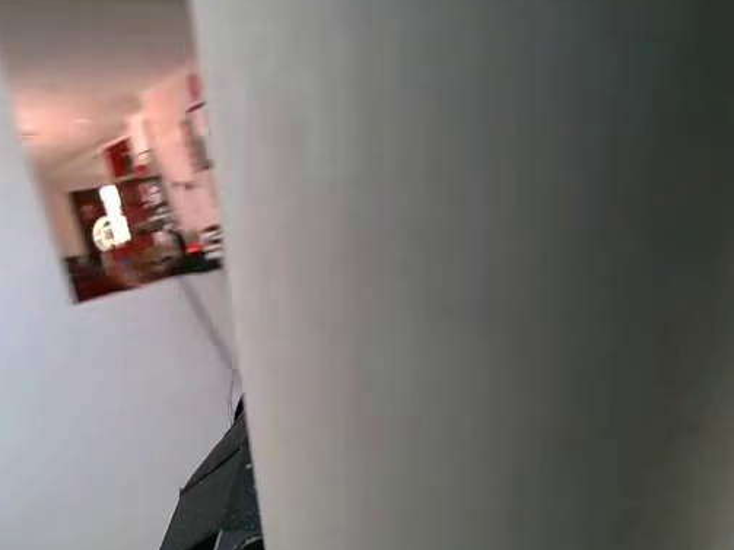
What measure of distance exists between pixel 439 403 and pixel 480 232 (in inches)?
0.57

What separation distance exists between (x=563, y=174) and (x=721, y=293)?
0.015 meters

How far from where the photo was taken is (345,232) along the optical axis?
0.045 metres

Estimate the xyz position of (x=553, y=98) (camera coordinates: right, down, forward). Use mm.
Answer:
(13, -12, 40)

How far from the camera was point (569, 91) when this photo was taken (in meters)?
0.040

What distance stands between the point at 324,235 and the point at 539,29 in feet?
0.068

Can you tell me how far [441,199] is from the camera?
4.2 cm

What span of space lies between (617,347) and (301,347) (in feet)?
0.084

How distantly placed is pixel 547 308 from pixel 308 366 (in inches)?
0.84

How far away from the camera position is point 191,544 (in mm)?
67

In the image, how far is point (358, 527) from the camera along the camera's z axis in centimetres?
5.2

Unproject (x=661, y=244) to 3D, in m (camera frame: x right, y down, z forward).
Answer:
(0.021, -0.002, 0.041)

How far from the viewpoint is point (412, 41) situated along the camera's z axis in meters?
0.041

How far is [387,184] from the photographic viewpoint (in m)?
0.043

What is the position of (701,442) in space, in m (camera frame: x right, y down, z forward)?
(0.027, 0.013, 0.046)

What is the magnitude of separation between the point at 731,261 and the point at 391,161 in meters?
0.025

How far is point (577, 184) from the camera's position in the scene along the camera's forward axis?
40 millimetres

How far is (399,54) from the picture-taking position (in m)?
0.041
